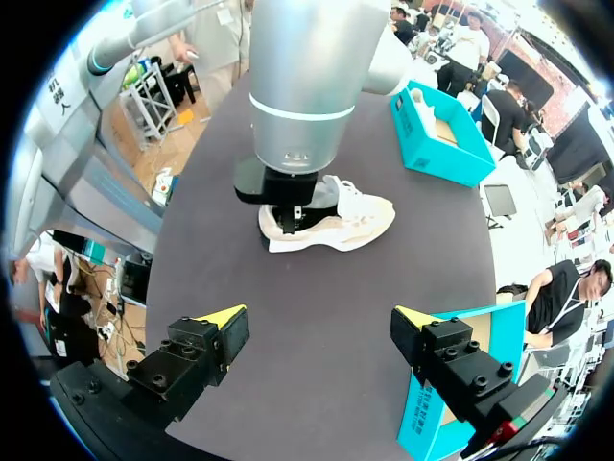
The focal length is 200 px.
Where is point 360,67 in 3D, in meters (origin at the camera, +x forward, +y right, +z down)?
(0.103, 0.027, -0.118)

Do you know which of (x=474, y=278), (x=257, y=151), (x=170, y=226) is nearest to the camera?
(x=257, y=151)

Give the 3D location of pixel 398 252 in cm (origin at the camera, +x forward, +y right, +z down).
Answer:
(44.9, 18.1, 3.7)

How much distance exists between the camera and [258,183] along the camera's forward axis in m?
0.26

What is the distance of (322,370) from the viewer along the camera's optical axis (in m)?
0.35

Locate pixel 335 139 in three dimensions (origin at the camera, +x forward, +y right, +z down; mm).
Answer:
(173, 13, -90)

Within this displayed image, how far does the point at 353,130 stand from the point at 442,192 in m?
0.34

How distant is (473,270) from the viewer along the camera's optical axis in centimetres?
45.7

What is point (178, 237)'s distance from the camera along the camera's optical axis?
0.40 metres

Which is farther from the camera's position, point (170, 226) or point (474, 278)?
point (474, 278)

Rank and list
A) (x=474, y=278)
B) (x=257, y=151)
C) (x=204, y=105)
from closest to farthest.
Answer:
(x=257, y=151)
(x=474, y=278)
(x=204, y=105)

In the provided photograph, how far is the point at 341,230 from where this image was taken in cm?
37.6

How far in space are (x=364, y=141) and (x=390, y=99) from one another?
13.88 inches

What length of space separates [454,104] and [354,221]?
0.74 metres

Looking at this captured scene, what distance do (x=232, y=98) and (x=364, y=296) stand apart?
31.37 inches

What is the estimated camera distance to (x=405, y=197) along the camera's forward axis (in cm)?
50.2

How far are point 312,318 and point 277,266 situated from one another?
128mm

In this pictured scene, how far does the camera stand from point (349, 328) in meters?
0.38

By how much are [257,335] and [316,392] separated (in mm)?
174

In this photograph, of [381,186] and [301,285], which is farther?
[381,186]

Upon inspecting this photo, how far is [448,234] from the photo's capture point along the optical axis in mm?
483

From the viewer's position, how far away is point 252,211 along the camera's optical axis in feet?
1.45

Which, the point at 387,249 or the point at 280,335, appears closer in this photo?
the point at 280,335
